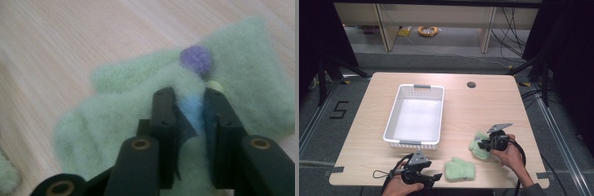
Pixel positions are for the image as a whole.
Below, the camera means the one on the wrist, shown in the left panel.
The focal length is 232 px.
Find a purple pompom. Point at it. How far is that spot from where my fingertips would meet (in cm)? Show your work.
Where the fingertips would meet: pixel (183, 104), depth ≈ 11.2 cm
Purple pompom: pixel (196, 59), depth ≈ 9.7 cm
Ahead = object depth − fingertip depth = 9.7 − 11.2 = -1.5 cm
Right of the fingertips ≈ 0.4 cm
Down from the fingertips ≈ -2.0 cm
Straight-line distance = √(ahead² + right² + down²) = √((-1.5)² + 0.4² + (-2.0)²) = 2.5 cm
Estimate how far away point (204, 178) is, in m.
0.081
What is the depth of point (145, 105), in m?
0.095
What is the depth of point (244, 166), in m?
0.063
